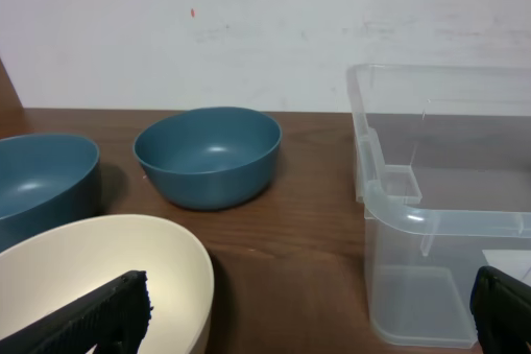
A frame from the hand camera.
Query: Say whether the blue bowl at (208, 149) is left of the gripper.
(a) No (b) Yes
Result: b
Query: Compared with the jaws, is the container at (460, 127) on the left or the right?
(a) left (b) right
Result: b
Query: Would the hand remain short of the container at (460, 127) following a 60 cm forward move along its axis?
(a) Yes (b) No
Result: b
